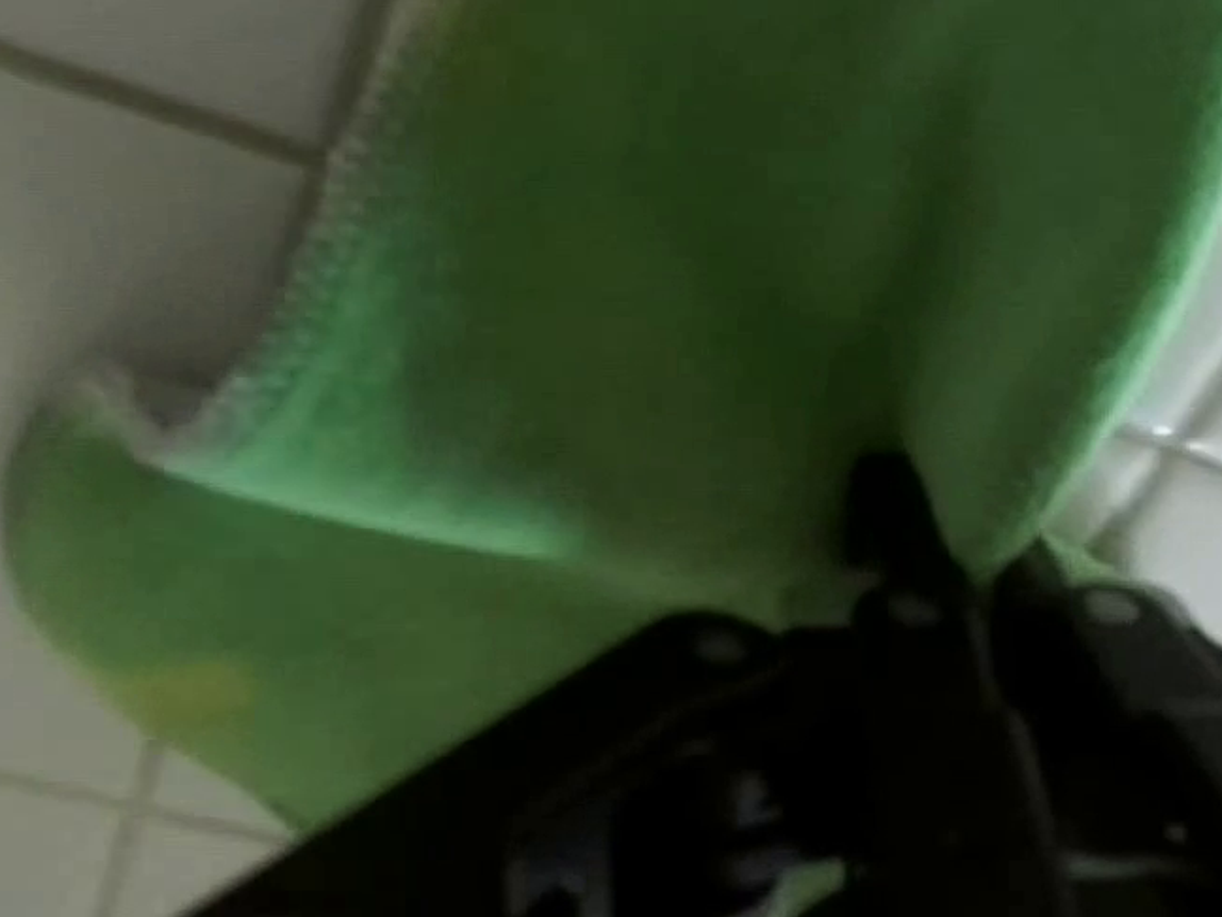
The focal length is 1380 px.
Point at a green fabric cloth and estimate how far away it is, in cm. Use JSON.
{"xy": [781, 172], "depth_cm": 15.4}
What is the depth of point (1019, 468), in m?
0.154
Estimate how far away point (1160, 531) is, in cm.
18.7
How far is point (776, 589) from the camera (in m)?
0.177
